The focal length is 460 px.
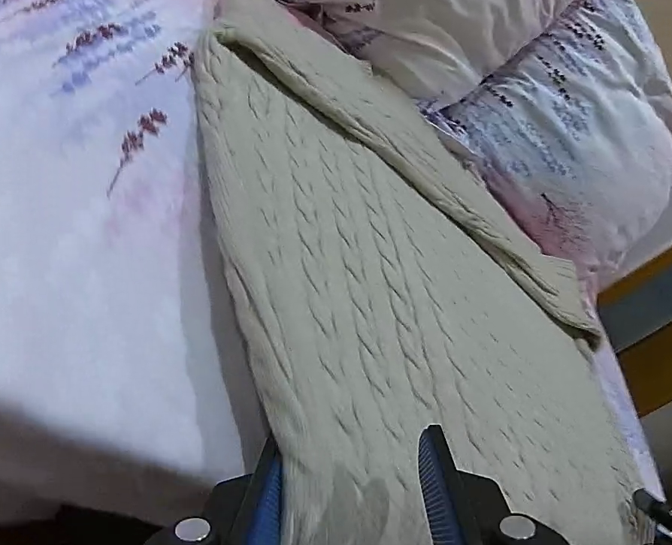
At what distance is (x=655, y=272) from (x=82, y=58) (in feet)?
3.831

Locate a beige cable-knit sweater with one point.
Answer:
(361, 288)

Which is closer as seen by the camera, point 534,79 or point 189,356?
point 189,356

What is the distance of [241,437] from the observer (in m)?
0.117

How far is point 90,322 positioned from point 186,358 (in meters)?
0.027

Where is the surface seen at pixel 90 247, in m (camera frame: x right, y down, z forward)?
(-0.065, -0.008, 0.112)

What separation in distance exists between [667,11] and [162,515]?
33.47 inches

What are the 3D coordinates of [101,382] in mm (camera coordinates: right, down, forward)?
(-54, 24, 94)

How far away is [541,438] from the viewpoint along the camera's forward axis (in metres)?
0.245

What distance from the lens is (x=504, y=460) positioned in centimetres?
19.8

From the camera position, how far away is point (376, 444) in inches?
5.60

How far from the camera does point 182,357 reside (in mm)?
115

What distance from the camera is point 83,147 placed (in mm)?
129

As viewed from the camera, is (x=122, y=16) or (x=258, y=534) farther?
(x=122, y=16)

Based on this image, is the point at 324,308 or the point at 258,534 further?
the point at 324,308

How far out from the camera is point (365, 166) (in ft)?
0.896

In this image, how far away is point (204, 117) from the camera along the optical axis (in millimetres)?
185

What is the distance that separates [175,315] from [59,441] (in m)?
0.048
